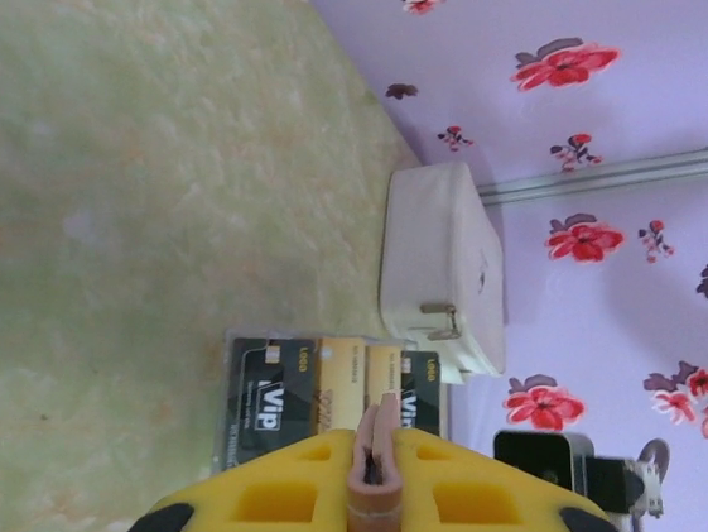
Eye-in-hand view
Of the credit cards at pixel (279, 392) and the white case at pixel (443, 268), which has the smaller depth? The credit cards.
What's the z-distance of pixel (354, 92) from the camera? Approximately 55.8 cm.
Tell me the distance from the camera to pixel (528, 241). Approximately 84.4 cm.
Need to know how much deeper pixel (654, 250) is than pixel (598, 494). Approximately 54.0 cm.
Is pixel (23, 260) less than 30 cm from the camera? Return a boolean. True
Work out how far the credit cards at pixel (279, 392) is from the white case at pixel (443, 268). Approximately 27.0 cm.
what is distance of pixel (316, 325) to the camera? Approximately 43.4 cm.
